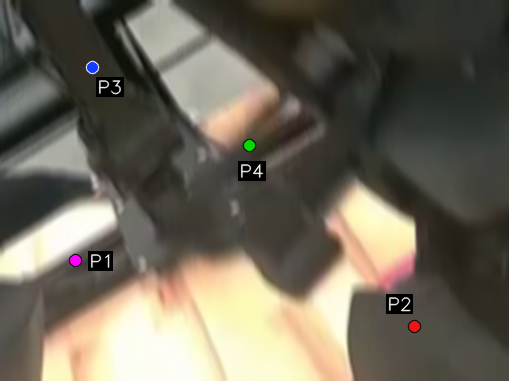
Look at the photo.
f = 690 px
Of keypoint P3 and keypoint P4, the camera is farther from keypoint P4.
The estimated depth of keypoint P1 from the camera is 0.726 m.
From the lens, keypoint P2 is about 0.093 m away.
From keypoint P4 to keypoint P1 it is 0.224 m.
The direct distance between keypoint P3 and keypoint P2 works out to 0.484 m.
